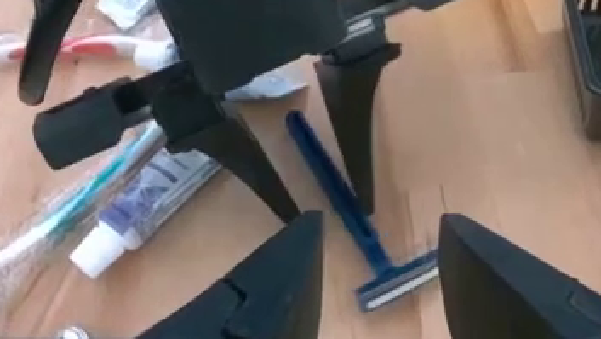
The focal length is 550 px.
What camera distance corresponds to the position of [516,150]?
26.6 cm

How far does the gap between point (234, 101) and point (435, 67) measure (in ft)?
0.375

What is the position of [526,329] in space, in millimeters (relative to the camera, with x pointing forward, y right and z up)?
(67, 28, -20)

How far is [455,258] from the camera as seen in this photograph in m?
0.093

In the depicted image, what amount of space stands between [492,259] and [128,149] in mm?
251

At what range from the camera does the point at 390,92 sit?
11.75 inches

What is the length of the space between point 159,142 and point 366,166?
12.2 centimetres

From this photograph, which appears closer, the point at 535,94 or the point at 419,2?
the point at 419,2

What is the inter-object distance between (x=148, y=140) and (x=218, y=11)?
15.8 centimetres

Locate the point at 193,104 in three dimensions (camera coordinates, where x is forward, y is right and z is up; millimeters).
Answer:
(215, -41, 25)

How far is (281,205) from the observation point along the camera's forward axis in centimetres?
24.9

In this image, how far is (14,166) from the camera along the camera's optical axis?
0.316 metres

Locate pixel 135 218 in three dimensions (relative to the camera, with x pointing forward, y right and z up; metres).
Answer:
(0.262, -0.075, -0.022)

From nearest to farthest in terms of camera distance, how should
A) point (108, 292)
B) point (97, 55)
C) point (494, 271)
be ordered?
1. point (494, 271)
2. point (108, 292)
3. point (97, 55)

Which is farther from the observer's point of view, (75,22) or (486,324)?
(75,22)

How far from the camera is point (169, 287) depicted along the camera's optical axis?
0.260 metres

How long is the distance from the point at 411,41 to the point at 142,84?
0.533 feet

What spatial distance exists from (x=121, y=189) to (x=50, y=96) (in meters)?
0.092

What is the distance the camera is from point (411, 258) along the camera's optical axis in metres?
0.246

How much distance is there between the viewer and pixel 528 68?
11.43 inches

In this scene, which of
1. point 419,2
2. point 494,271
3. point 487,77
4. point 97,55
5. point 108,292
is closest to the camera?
point 494,271

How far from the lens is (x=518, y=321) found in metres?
0.069

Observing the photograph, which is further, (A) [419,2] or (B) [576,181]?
(B) [576,181]
